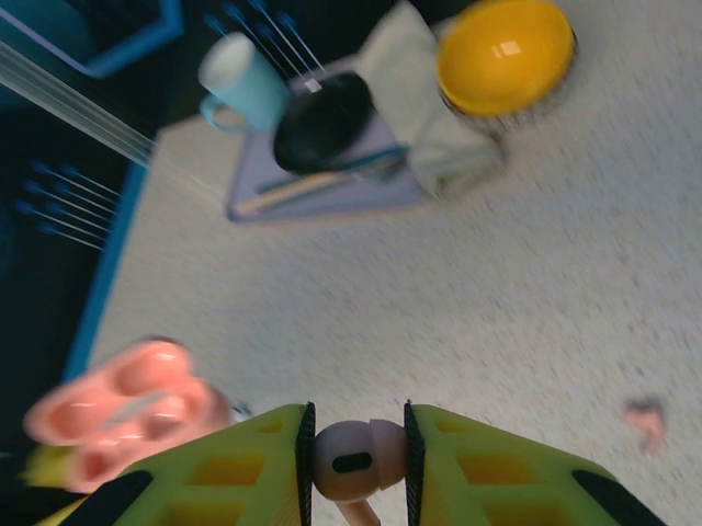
Prompt: Tell me the sideways offset of the pink earbud relative to the end effector.
Response: 0.2 cm left

